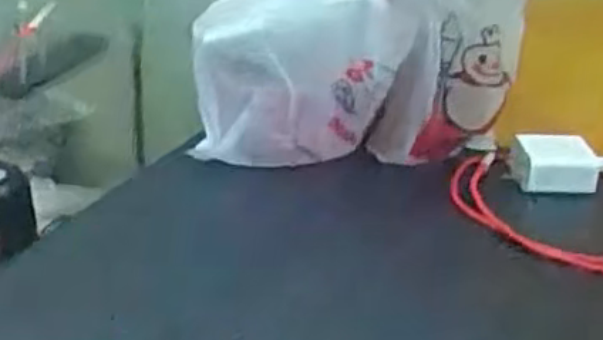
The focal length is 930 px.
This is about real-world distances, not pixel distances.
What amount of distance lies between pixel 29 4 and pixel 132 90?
14.5cm

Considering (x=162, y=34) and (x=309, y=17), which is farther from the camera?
(x=162, y=34)

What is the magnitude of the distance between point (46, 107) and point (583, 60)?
1.858 feet

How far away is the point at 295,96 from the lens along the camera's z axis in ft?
2.43

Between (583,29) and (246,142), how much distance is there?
286 mm

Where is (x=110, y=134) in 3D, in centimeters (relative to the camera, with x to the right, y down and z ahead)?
(-21.6, -4.0, 104.0)

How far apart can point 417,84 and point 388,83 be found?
22mm

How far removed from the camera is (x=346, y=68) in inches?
28.55

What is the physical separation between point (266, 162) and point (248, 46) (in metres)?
0.11

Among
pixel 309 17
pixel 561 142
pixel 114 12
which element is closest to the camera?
pixel 309 17

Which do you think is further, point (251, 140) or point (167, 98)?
point (167, 98)

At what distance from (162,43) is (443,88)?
0.37m

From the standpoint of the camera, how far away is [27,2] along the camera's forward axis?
0.99 metres

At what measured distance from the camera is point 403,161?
772 mm

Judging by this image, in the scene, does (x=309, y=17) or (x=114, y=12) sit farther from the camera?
(x=114, y=12)

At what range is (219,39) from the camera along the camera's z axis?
0.71 metres

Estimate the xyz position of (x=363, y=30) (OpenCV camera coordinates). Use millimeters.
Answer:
(47, -106, 704)

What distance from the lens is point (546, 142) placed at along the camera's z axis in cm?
76.4

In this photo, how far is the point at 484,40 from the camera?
696 millimetres

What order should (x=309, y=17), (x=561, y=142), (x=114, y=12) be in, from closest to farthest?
(x=309, y=17), (x=561, y=142), (x=114, y=12)

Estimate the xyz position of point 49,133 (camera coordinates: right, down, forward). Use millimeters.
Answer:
(-281, -41, 1021)

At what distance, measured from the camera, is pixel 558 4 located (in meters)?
0.75

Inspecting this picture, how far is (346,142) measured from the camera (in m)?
0.77
